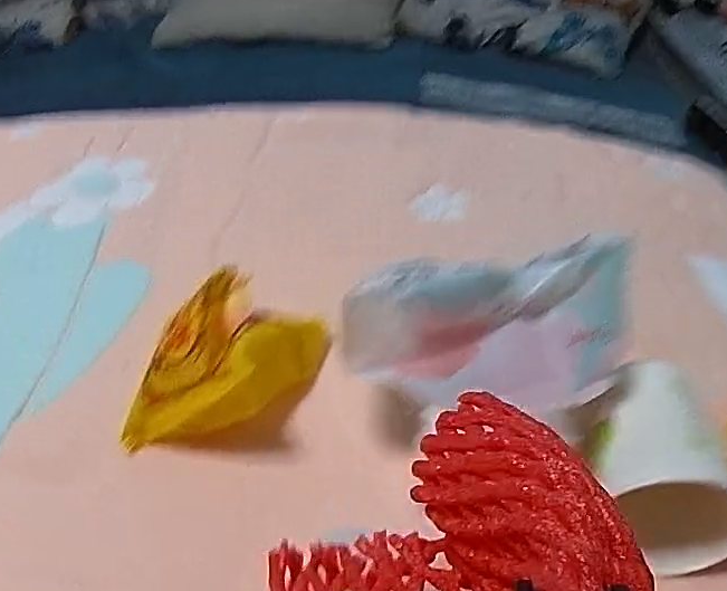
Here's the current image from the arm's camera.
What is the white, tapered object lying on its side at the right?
A paper cup
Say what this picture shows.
A red gripper is held over a pink floral surface with crumpled wrappers and a cup lying on it.
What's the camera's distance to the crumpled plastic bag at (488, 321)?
29.3 cm
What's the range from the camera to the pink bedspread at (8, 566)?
26.9 cm
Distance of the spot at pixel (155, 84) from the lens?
139.7 cm
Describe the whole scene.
A few pieces of litter, including a yellow wrapper, a pale crumpled wrapper and a white cup on its side, lie on a peach-pink surface printed with flowers and leaves. Red, ridged gripper fingers reach in from the bottom of the view. Behind the pink surface there is a dark blue area with some pale and patterned items along the top.
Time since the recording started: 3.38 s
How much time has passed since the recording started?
3.38 s
